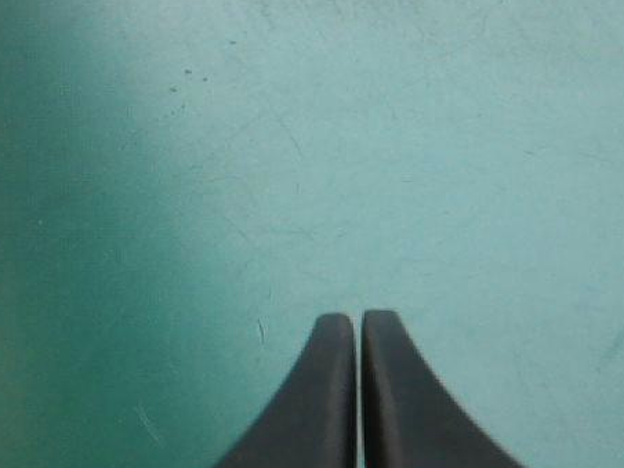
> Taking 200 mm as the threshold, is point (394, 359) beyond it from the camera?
no
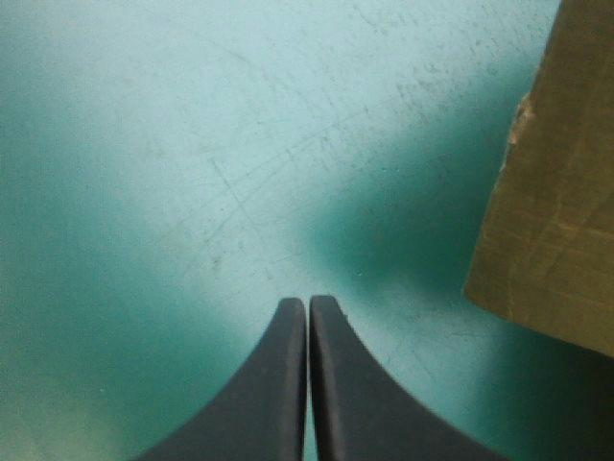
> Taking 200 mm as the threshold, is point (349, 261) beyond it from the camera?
yes
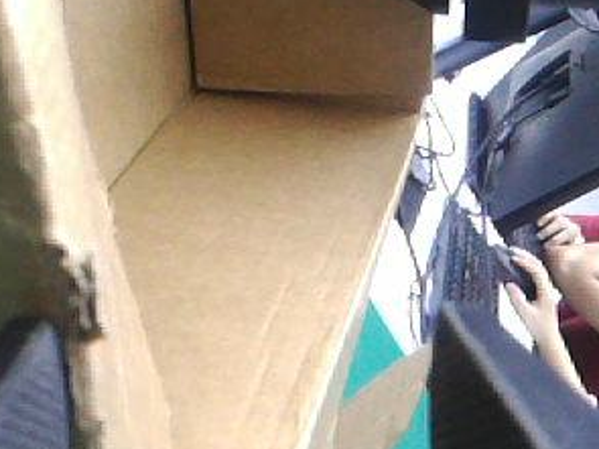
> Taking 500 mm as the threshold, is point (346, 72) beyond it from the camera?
no
